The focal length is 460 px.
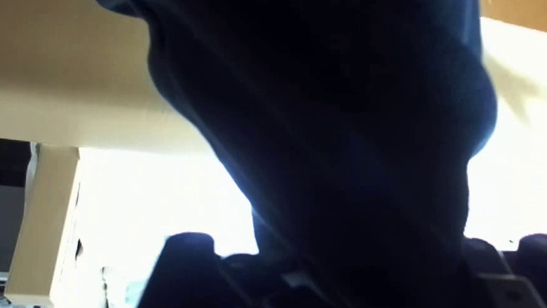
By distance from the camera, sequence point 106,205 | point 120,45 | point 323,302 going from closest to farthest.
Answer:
1. point 323,302
2. point 120,45
3. point 106,205

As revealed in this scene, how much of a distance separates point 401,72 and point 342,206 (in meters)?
0.032

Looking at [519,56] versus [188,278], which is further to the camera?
[519,56]

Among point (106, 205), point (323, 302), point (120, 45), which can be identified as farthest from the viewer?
point (106, 205)

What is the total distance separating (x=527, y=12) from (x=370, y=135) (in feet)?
2.162

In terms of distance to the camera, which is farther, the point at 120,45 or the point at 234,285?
the point at 120,45

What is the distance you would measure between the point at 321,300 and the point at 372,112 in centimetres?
4.2

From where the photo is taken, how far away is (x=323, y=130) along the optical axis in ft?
0.332

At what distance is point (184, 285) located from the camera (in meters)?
0.105

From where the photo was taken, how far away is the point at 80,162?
2.427 ft

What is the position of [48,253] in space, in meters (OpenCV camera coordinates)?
(-0.324, 0.145, 0.675)

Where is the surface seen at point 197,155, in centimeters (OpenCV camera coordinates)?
(-9.9, 0.2, 61.3)

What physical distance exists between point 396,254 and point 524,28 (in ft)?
2.137

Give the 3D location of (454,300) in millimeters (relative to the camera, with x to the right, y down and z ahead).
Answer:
(41, 33, 102)

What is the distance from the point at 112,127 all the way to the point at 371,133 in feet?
1.660

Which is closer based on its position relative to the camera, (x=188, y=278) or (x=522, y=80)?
(x=188, y=278)

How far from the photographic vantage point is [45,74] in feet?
1.662

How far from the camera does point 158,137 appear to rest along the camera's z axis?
57.7cm

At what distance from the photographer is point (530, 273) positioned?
118 millimetres

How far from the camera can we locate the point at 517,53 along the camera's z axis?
0.687 m

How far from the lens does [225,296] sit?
0.104 meters

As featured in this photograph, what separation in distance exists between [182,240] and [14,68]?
46.2 cm

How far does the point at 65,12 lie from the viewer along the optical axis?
1.703 feet
